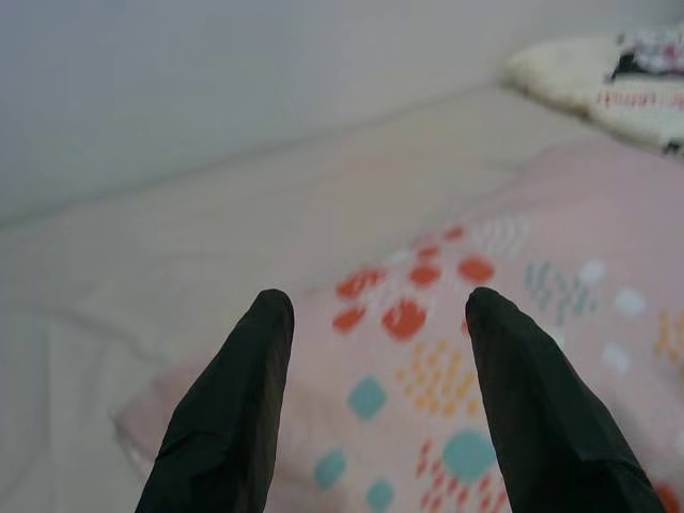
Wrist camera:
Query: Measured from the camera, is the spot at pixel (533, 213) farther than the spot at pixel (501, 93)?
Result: Nope
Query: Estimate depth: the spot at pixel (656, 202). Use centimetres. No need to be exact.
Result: About 41 cm
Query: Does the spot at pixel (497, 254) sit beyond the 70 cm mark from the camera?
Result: Nope
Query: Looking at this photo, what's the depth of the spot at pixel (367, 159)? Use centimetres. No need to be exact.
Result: About 80 cm
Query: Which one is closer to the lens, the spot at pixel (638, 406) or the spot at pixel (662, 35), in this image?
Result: The spot at pixel (638, 406)
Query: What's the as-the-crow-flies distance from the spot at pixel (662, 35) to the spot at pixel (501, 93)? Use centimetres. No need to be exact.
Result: About 37 cm
